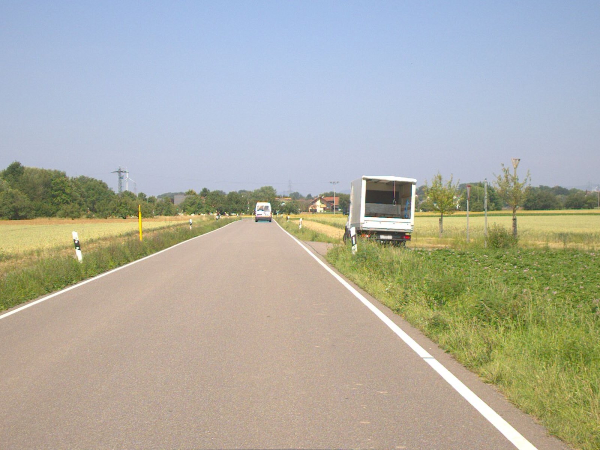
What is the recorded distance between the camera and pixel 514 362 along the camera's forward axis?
1147 centimetres

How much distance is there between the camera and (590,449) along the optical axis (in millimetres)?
7824

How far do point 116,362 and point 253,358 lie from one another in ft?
4.37

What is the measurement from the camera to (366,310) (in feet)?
61.1

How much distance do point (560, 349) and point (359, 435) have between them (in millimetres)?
3607

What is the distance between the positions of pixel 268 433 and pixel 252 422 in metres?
0.55

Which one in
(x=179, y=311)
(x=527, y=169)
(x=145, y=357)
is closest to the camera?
(x=145, y=357)

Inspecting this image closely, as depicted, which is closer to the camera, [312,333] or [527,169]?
[312,333]

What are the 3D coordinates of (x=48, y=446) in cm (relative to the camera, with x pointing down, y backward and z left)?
(140, -813, 160)

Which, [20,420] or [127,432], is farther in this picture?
[20,420]

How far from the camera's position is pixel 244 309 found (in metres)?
18.4

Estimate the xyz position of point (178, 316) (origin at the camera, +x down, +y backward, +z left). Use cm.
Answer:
(123, -1737, 164)

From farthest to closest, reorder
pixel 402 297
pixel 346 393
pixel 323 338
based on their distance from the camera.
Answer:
pixel 402 297
pixel 323 338
pixel 346 393

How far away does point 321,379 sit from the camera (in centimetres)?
1109

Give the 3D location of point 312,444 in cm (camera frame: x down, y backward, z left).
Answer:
(137, -811, -8)

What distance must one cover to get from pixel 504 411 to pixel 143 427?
109 inches

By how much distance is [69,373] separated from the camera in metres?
11.7

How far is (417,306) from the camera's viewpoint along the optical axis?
17.8 metres

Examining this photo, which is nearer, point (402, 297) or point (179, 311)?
point (179, 311)

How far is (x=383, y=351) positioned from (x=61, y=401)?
4447 mm

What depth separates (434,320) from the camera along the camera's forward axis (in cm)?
1584

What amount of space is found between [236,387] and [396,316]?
7127 mm

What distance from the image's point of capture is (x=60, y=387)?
428 inches
